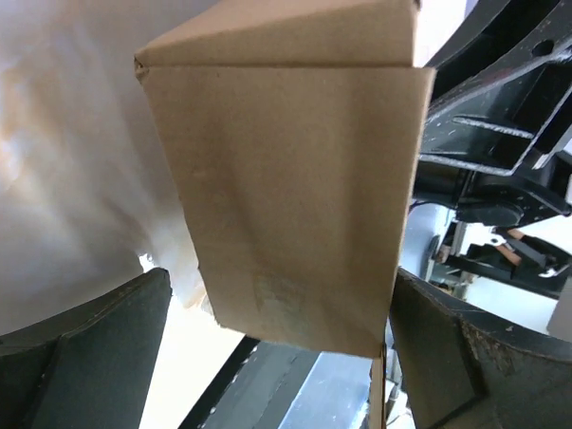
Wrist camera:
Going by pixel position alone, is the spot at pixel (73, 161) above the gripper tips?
yes
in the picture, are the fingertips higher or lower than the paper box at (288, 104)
lower
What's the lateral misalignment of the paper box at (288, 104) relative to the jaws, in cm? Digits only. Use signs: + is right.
0.3
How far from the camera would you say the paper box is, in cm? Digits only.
8.4
